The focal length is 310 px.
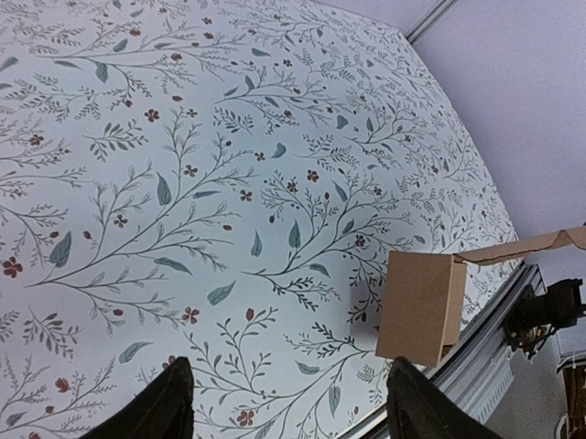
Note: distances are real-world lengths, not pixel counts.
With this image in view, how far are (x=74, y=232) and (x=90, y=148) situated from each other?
8.7 cm

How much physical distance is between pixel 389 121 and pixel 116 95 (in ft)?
1.390

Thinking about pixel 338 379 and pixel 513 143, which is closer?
pixel 338 379

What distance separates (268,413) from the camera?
24.3cm

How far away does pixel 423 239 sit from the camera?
428 mm

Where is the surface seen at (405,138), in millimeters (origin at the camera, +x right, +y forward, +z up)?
(200, 509, 133)

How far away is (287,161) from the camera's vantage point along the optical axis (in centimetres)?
36.3

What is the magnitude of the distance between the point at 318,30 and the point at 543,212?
67.0cm

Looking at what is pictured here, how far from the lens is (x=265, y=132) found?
36.6 centimetres

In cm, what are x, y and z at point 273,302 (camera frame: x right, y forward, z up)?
(-1.6, 28.9, -8.3)

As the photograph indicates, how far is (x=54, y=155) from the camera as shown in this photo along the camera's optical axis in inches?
9.33

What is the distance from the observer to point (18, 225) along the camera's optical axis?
0.201 metres

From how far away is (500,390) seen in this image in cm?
39.5

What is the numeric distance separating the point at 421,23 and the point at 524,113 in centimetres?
39.7

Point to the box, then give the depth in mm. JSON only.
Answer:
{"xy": [421, 306], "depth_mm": 255}

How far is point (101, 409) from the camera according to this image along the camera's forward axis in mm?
182

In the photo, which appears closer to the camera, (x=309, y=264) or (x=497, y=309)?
(x=309, y=264)

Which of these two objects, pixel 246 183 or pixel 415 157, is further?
pixel 415 157
